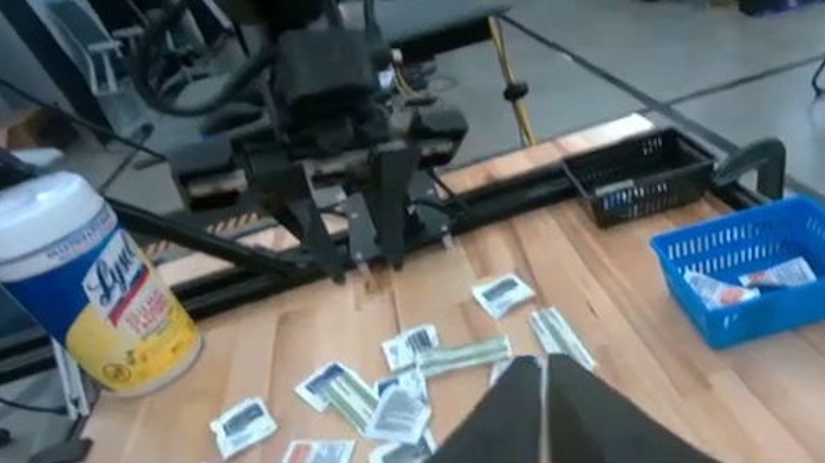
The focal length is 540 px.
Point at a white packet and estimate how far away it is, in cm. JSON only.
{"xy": [795, 265], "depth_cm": 49.3}
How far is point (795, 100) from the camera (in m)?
2.63
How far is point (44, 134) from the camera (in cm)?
464.0
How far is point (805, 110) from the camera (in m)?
2.53
